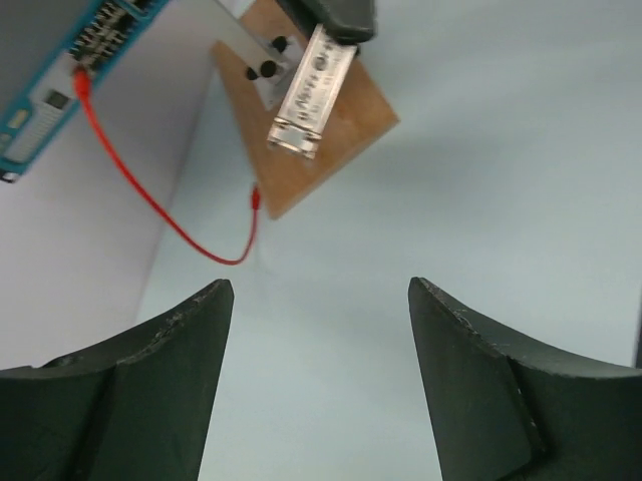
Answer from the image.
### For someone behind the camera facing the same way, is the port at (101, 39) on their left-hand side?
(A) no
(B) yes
B

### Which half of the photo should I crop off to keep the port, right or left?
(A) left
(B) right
B

